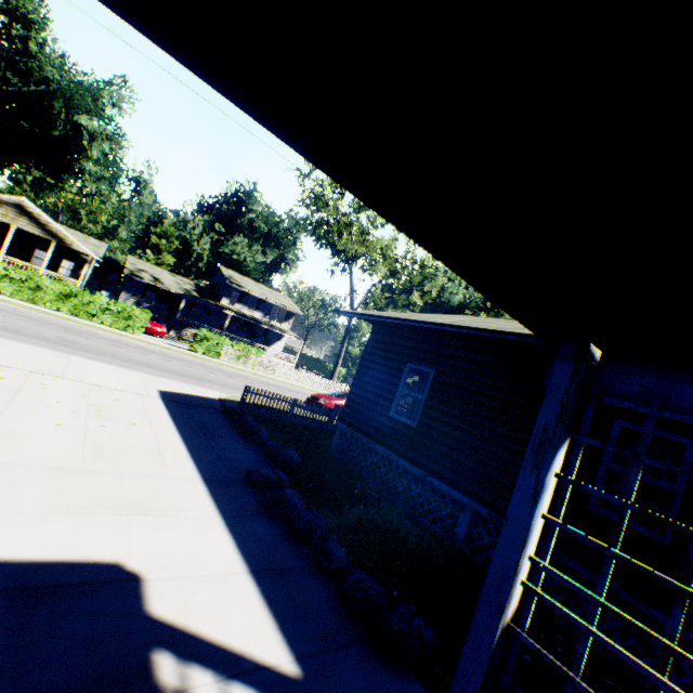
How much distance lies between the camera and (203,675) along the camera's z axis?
9.41 ft

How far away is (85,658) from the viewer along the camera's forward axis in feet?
8.76

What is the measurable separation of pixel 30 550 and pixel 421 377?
38.2 ft

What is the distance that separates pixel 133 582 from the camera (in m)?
3.54

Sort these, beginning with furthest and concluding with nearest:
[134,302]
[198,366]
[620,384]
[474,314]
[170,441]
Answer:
[474,314], [134,302], [198,366], [170,441], [620,384]

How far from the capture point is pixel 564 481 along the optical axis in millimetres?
2934

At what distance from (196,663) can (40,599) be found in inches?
57.9

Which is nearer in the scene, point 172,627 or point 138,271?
point 172,627

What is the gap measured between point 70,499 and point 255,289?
4371 cm

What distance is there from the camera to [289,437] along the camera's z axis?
11.5 meters

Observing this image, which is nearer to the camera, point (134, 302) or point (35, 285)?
point (35, 285)

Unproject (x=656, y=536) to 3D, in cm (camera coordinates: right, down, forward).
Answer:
(458, 281, 512)

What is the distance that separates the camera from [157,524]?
459 cm

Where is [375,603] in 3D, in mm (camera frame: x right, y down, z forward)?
(347, 3111, 4191)

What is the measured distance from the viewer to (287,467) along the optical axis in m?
8.23

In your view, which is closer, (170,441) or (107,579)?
(107,579)

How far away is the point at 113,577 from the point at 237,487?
3029 millimetres

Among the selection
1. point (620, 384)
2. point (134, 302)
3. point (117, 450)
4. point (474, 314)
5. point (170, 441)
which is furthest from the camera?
point (474, 314)

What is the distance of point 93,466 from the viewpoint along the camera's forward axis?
5.45 metres

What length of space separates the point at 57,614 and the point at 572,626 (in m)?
7.33

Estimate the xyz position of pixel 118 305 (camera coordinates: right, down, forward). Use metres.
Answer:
(-15.01, -2.67, 22.81)

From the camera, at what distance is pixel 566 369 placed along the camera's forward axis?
3.07 m

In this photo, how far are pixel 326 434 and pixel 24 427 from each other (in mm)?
9744
